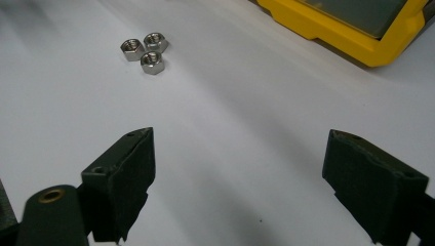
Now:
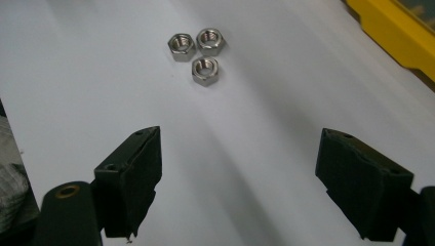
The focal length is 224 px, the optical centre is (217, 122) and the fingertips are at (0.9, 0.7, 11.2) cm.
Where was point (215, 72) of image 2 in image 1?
[160, 61]
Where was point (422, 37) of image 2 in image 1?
[311, 14]
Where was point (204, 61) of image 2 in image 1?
[150, 55]
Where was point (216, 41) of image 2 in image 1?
[160, 40]
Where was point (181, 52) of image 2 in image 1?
[131, 52]
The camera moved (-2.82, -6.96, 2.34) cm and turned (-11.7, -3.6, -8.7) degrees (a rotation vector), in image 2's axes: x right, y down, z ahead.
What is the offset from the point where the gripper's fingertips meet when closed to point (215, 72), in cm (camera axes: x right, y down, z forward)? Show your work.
Same point in image 1: (160, 61)
Lens distortion: small
Corrected for the turn = (160, 61) rotated by (11.7, 3.6, 8.7) degrees = (185, 2)
Disparity in y = 2 - 72 = -70 px
Pixels from centre = 2 - 122 = -120 px
Depth = (focal length · move down - pixels from centre · move ahead) / disparity = (224 · (-6.96) - (-120) · 2.34) / (-70) = (-1559.04 - (-280.8)) / (-70) = -1278.24 / (-70) = 18.3 cm
Right of the camera = (x - centre x) · depth / focal length = (215 - 217) · 18.3 / 224 = -0.2 cm
Down from the camera = (y - centre y) · depth / focal length = (72 - 122) · 18.3 / 224 = -4.1 cm
Offset = (right, down, depth) - fingertips = (-0.2, -4.1, 18.3) - (0.9, 0.7, 11.2) = (-1.1, -4.8, 7.1) cm
Would the fingertips close on that exact spot? no
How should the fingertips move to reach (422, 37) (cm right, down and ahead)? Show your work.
Same point in image 1: (311, 14)
Lens distortion: small
Corrected for the turn = (311, 14) rotated by (11.7, 3.6, 8.7) degrees = (363, -34)
Disparity in y = -34 - 37 = -71 px
Pixels from centre = -34 - 122 = -156 px
Depth = (focal length · move down - pixels from centre · move ahead) / disparity = (224 · (-6.96) - (-156) · 2.34) / (-71) = (-1559.04 - (-365.04)) / (-71) = -1194 / (-71) = 16.8 cm
Right of the camera ≈ 15.5 cm
Down from the camera ≈ -6.5 cm
Offset = (right, down, depth) - fingertips = (15.5, -6.5, 16.8) - (0.9, 0.7, 11.2) = (14.6, -7.2, 5.6) cm
Would the fingertips close on that exact spot? no
